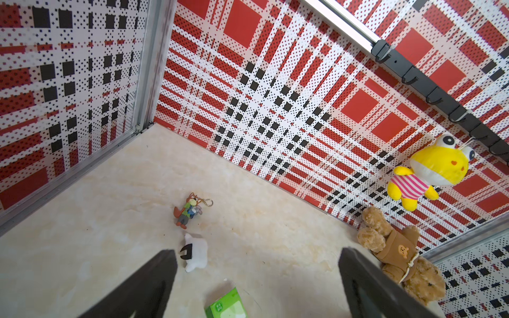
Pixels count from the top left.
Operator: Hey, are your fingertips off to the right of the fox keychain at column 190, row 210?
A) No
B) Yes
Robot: B) Yes
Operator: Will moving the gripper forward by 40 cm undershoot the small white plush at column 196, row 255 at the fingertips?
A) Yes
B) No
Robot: B) No
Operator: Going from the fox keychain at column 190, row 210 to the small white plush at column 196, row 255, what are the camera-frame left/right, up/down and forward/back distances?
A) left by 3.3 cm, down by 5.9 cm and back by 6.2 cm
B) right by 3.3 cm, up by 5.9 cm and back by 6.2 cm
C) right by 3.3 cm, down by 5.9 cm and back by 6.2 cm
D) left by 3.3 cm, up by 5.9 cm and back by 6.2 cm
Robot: C) right by 3.3 cm, down by 5.9 cm and back by 6.2 cm
